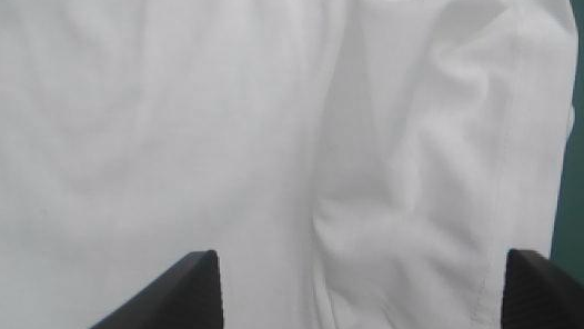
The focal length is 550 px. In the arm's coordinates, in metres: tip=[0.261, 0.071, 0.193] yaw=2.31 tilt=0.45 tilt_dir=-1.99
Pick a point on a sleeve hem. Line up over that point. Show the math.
Sleeve hem: pixel (503, 182)
Where the gripper would land: (403, 233)
Error right in the picture ≈ 0.041 m
Error up in the picture ≈ 0.022 m
Picture right, in the arm's axes = (cos(yaw), sin(yaw)) = (cos(2.31), sin(2.31)) = (-0.674, 0.739)
Picture up, in the arm's axes = (-sin(yaw), cos(yaw)) = (-0.739, -0.674)
Move = error right × picture right + error up × picture up = 0.041 × (-0.674, 0.739) + 0.022 × (-0.739, -0.674) = (-0.044, 0.015) m
Target = tip + move = (0.261, 0.071) + (-0.044, 0.015) = (0.217, 0.086) m
Length of the move = √((-0.044)² + 0.015²) = 0.046 m
Lined up already (within 0.02 m)? 0.046 ≥ 0.02, so no
